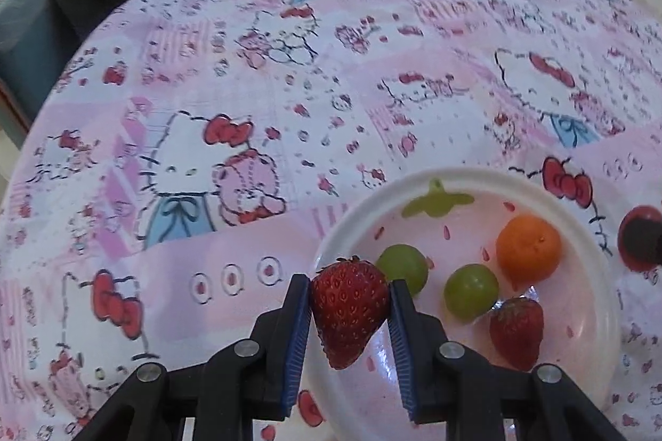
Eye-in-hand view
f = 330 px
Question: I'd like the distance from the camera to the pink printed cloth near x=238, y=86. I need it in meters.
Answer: about 0.274 m

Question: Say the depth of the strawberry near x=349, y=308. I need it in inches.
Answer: about 4.1 in

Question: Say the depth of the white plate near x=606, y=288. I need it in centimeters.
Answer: about 15.9 cm

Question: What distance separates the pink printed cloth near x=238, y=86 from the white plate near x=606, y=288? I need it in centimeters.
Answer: about 33.3 cm

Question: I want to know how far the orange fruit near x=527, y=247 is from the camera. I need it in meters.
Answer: about 0.170 m

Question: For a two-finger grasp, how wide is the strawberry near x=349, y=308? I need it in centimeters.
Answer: about 2.6 cm

